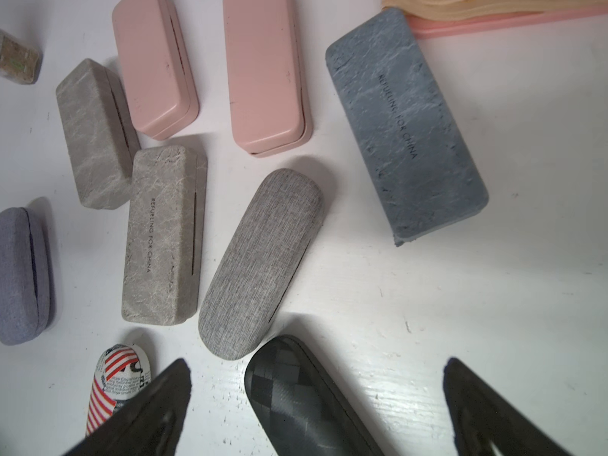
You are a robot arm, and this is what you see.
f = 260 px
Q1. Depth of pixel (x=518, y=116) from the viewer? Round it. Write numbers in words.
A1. nineteen centimetres

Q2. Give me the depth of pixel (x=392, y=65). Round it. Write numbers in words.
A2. nineteen centimetres

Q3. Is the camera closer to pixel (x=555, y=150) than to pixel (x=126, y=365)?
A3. yes

